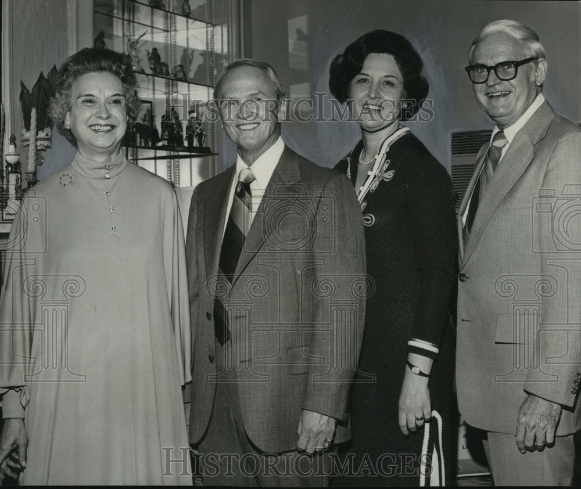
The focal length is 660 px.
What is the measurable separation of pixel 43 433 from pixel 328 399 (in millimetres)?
1087

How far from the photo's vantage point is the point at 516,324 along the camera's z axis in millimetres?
2436

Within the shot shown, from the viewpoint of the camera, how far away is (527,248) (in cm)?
240

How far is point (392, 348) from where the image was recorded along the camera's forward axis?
250 cm

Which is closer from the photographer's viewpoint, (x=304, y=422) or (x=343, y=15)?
(x=304, y=422)

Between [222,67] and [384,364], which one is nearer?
[384,364]

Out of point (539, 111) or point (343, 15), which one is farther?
point (343, 15)

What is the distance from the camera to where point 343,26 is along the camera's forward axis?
3051 millimetres

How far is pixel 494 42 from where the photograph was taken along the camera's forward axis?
2498mm

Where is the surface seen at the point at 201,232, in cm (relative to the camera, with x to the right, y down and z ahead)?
(-35, -5, 258)

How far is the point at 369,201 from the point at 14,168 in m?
1.68

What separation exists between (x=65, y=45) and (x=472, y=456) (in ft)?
9.29

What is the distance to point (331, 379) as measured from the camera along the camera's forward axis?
91.4 inches

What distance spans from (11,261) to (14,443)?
70cm

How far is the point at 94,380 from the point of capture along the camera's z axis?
2.53 metres

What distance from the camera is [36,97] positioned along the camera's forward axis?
308 cm

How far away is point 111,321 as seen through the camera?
2.50m

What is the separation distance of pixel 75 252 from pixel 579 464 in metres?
2.39

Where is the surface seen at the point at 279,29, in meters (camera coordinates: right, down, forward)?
(-0.05, -1.01, 3.09)

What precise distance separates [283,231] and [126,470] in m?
1.09

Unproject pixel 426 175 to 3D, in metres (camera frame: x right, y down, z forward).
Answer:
(0.50, -0.25, 2.41)
